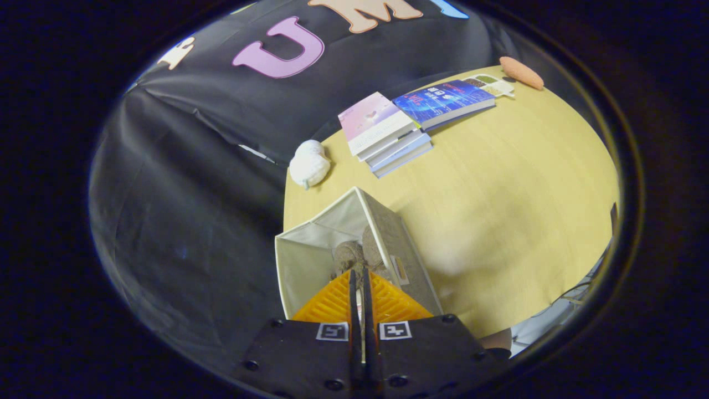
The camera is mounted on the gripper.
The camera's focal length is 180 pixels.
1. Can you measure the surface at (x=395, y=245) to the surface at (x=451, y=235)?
approx. 15.6 cm
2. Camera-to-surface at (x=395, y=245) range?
approx. 24.6 cm
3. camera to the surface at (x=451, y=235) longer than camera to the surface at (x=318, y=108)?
nope
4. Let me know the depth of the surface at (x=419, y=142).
approx. 40.5 cm
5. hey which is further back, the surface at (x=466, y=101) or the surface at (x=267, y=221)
the surface at (x=267, y=221)
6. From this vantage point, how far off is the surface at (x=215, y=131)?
approx. 55.9 cm
